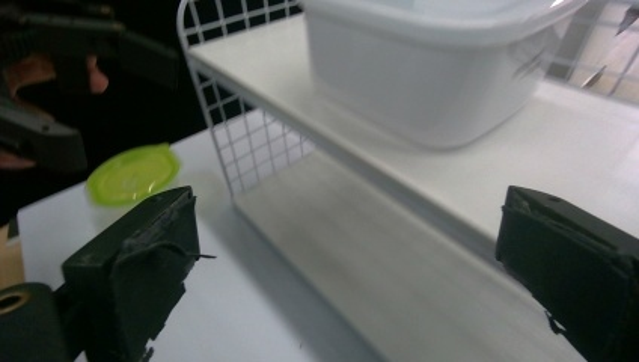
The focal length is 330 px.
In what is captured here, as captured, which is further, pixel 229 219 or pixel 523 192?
pixel 229 219

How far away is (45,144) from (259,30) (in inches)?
9.26

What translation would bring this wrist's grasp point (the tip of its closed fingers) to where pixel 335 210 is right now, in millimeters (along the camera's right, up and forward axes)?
(11, -29, 279)

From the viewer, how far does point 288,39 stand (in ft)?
0.97

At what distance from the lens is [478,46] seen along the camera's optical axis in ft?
0.40

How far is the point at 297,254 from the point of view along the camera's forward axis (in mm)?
347

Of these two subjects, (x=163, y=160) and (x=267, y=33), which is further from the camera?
(x=163, y=160)

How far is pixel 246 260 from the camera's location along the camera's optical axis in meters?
0.36

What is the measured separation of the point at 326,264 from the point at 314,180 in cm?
13.0

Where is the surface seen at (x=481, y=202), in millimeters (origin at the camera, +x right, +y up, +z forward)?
(69, -9, 139)

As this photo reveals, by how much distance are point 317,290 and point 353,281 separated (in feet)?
0.12

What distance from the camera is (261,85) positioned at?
23.2 cm

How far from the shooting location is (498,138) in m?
0.17

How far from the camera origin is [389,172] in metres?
0.16

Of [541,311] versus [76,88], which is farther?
[541,311]

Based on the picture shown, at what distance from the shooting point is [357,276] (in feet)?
1.07

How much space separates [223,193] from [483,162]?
355 millimetres

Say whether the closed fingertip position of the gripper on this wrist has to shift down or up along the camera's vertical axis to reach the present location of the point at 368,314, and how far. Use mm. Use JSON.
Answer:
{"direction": "down", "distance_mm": 115}

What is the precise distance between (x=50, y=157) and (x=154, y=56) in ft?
0.32

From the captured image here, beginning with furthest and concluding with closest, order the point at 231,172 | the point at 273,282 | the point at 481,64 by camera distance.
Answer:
the point at 231,172
the point at 273,282
the point at 481,64

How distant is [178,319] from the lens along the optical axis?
319 mm

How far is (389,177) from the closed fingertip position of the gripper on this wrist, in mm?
52

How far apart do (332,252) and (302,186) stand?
0.11 metres

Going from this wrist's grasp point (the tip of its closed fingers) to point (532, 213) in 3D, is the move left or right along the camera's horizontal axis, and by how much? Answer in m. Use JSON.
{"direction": "right", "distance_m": 0.042}

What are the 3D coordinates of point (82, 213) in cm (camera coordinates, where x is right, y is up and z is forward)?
(-31.7, -4.4, 43.5)

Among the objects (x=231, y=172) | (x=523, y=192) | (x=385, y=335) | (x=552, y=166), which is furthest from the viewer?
(x=231, y=172)

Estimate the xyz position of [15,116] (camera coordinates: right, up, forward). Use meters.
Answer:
(-0.123, 0.026, 0.132)
